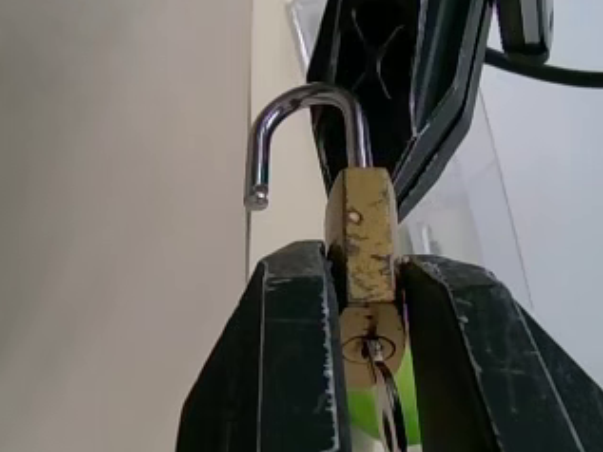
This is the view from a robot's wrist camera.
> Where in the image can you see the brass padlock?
(366, 249)
